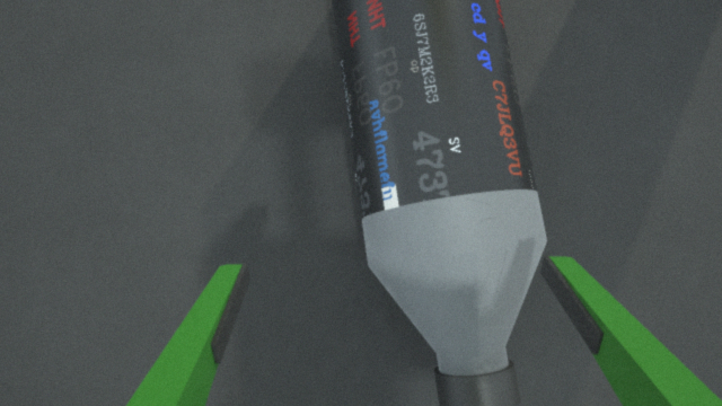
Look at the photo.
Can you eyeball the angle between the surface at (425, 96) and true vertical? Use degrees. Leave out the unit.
77
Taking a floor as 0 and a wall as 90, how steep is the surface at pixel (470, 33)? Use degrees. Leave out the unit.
21
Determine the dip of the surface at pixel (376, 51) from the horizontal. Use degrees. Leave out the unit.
37
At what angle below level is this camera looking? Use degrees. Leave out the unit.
82
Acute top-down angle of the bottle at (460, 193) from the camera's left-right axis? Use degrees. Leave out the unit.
82
